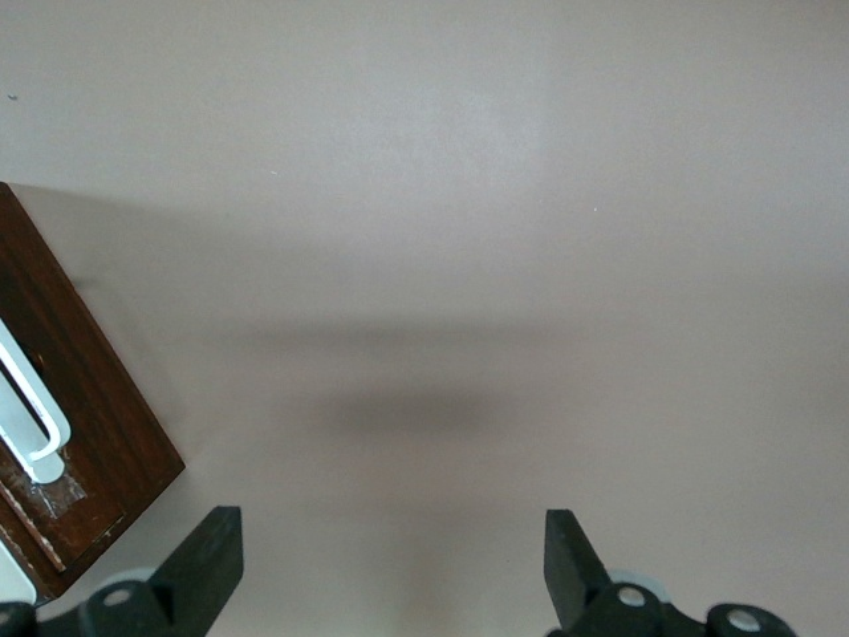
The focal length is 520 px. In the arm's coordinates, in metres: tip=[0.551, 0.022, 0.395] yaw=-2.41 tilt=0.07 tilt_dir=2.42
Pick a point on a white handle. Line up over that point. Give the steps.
White handle: at (55, 421)
Where the gripper would land: (411, 287)
Error right in the image ≈ -0.281 m
Error up in the image ≈ -0.076 m
Image right, in the arm's axes = (cos(yaw), sin(yaw)) = (cos(-2.41), sin(-2.41)) = (-0.744, -0.668)
Image up, in the arm's axes = (-sin(yaw), cos(yaw)) = (0.668, -0.744)
Move = error right * image right + error up * image up = -0.281 * (-0.744, -0.668) + (-0.076) * (0.668, -0.744) = (0.158, 0.244) m
New position = tip + move = (0.551, 0.022) + (0.158, 0.244) = (0.709, 0.266) m
Distance to move = sqrt(0.158^2 + 0.244^2) = 0.291 m
Lined up before the move (within 0.02 m)? 0.291 >= 0.02, so no
